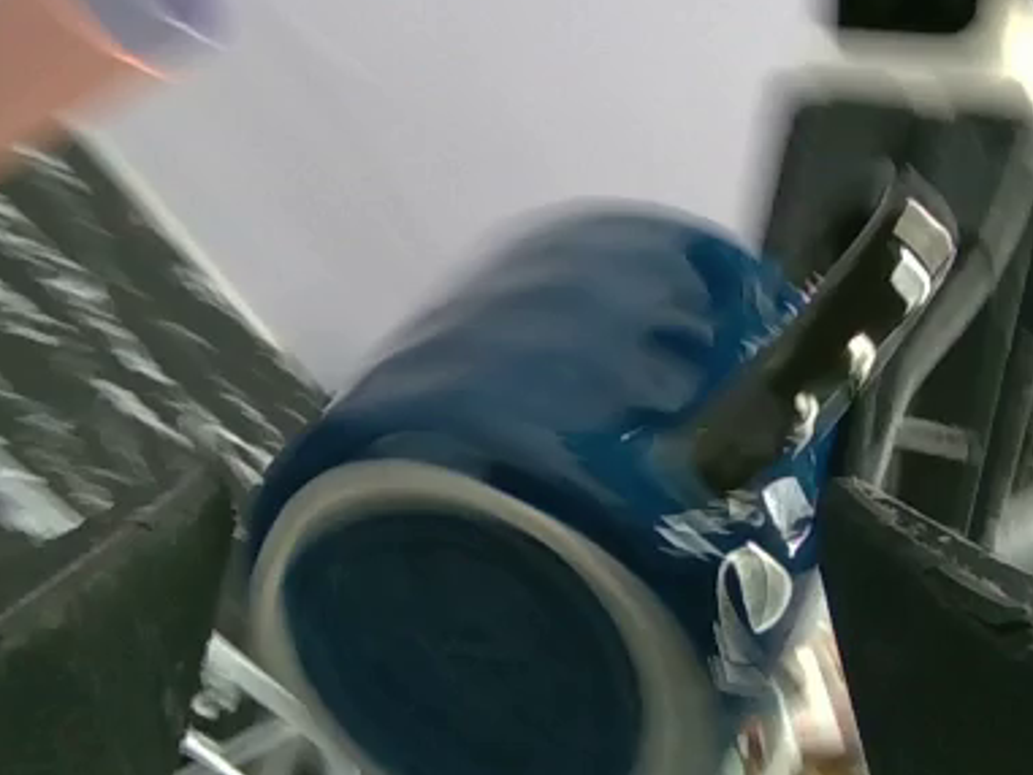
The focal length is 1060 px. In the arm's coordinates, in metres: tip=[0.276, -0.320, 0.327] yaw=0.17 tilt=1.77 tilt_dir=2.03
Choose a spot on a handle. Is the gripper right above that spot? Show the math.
Handle: at (795, 388)
Going straight down, the gripper lands at: (436, 541)
Gap right in the image ~ 0.014 m
Gap up in the image ~ 0.012 m
Image right, in the arm's axes = (cos(yaw), sin(yaw)) = (cos(0.17), sin(0.17)) = (0.986, 0.169)
Image up, in the arm's axes = (-sin(yaw), cos(yaw)) = (-0.169, 0.986)
Move = gap right * image right + gap up * image up = 0.014 * (0.986, 0.169) + 0.012 * (-0.169, 0.986) = (0.012, 0.014) m
Target = tip + move = (0.276, -0.320) + (0.012, 0.014) = (0.288, -0.306) m
Length of the move = sqrt(0.012**2 + 0.014**2) = 0.018 m
Lined up (within 0.02 m)? 0.018 < 0.02, so yes
